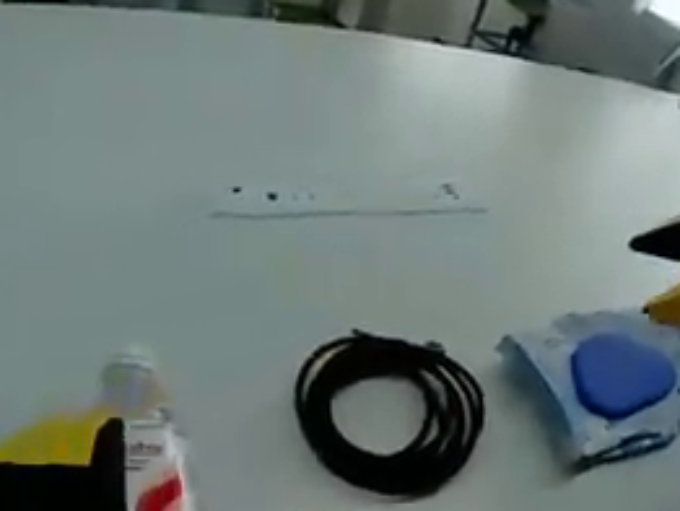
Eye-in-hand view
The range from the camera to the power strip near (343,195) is 0.524 m.
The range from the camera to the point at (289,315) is 0.384 m.
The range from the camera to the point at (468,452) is 0.308 m.
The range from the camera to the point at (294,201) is 0.499 m.
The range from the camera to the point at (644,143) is 0.915 m.
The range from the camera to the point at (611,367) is 0.383 m.
